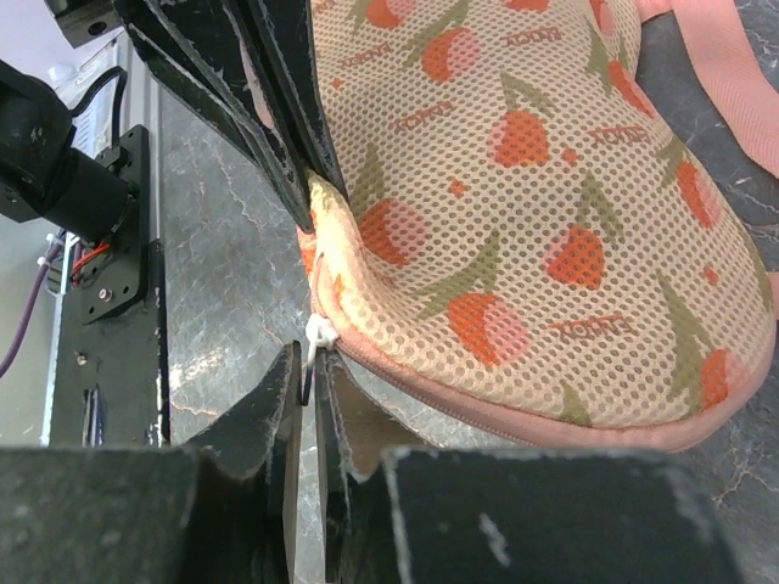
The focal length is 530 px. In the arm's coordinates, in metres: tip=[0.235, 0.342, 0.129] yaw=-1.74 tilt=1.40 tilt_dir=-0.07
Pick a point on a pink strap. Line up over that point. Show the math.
Pink strap: pixel (773, 139)
Spot straight below the gripper: (444, 435)
Gap right in the picture ~ 0.154 m
Gap up in the picture ~ 0.100 m
Picture right, in the arm's axes = (cos(yaw), sin(yaw)) = (cos(-1.74), sin(-1.74)) = (-0.168, -0.986)
Picture up, in the arm's axes = (-sin(yaw), cos(yaw)) = (0.986, -0.168)
Move = gap right * picture right + gap up * picture up = 0.154 * (-0.168, -0.986) + 0.100 * (0.986, -0.168) = (0.073, -0.169) m
Goal = tip + move = (0.235, 0.342) + (0.073, -0.169) = (0.308, 0.173) m
Distance to move = sqrt(0.073**2 + (-0.169)**2) = 0.184 m
Already lined up (within 0.02 m)? 0.184 >= 0.02, so no
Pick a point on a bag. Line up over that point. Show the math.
Bag: pixel (541, 282)
Spot straight below the gripper: (444, 435)
Gap right in the picture ~ 0.062 m
Gap up in the picture ~ 0.018 m
Picture right, in the arm's axes = (cos(yaw), sin(yaw)) = (cos(-1.74), sin(-1.74)) = (-0.168, -0.986)
Picture up, in the arm's axes = (-sin(yaw), cos(yaw)) = (0.986, -0.168)
Move = gap right * picture right + gap up * picture up = 0.062 * (-0.168, -0.986) + 0.018 * (0.986, -0.168) = (0.007, -0.064) m
Goal = tip + move = (0.235, 0.342) + (0.007, -0.064) = (0.242, 0.278) m
Distance to move = sqrt(0.007**2 + (-0.064)**2) = 0.064 m
Already lined up (within 0.02 m)? 0.064 >= 0.02, so no
